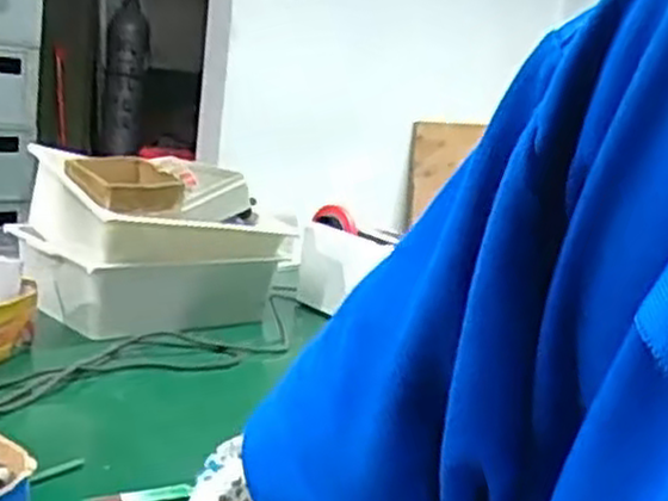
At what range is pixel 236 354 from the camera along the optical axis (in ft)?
4.14

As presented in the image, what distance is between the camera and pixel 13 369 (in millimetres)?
1100

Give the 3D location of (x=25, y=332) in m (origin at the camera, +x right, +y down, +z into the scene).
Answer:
(-0.388, 0.103, 1.189)

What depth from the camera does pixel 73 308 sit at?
1274 millimetres

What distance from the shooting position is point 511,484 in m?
0.28

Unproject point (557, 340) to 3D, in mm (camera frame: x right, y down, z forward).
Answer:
(62, 25, 253)

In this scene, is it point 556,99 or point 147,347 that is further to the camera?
point 147,347

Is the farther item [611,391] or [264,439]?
[264,439]

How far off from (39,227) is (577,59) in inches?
47.90

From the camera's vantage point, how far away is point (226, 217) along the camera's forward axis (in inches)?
53.81

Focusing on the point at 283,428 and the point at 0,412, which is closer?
the point at 283,428

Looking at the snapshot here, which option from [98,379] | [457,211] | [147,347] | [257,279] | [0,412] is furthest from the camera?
[257,279]

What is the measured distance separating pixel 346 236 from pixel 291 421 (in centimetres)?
114.9

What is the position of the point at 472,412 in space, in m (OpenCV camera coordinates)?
(0.041, 0.048, 0.271)

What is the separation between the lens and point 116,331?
131.8 cm

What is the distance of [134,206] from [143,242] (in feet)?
0.16

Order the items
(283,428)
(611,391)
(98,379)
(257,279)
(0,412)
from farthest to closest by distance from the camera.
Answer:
1. (257,279)
2. (98,379)
3. (0,412)
4. (283,428)
5. (611,391)

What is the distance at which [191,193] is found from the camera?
1360mm

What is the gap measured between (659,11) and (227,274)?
3.860 ft

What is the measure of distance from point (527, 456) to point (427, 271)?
0.06m

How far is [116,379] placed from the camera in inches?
44.21

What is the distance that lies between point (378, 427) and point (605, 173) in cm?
11.2

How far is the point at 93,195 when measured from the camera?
4.115 feet
